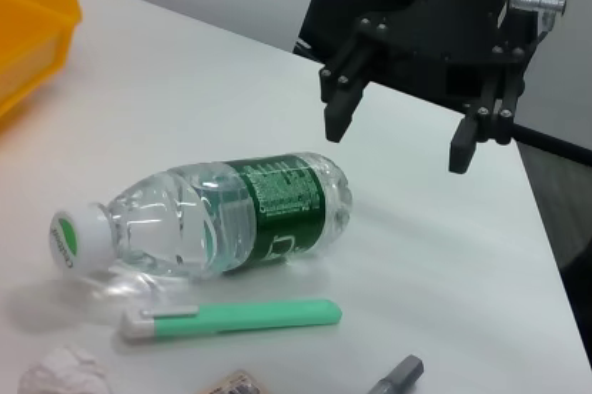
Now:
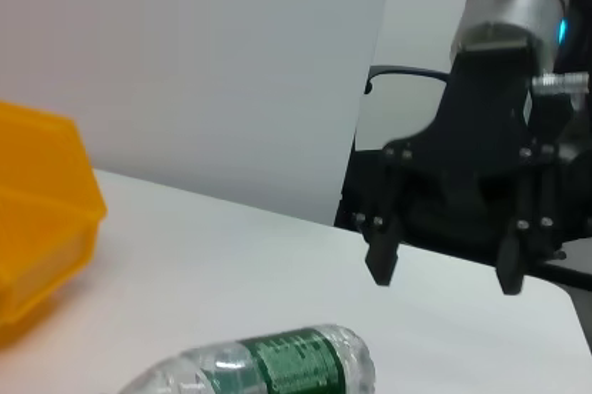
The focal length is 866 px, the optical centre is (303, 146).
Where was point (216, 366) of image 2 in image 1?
[203, 185]
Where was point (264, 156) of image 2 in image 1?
out of view
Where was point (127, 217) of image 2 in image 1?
[90, 24]
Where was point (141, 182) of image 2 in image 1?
out of view
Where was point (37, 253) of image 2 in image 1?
[17, 54]
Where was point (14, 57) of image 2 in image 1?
out of view
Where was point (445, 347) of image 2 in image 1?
[405, 182]
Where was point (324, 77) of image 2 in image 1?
out of view
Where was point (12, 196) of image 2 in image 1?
out of view
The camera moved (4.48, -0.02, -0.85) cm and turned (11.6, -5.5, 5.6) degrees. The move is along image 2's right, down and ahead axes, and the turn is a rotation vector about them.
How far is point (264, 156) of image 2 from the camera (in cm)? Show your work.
In image 1: out of view, so can't triangulate
Depth ≈ 88.4 cm
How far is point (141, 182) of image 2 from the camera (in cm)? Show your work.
In image 1: out of view, so can't triangulate
Depth ≈ 85.6 cm
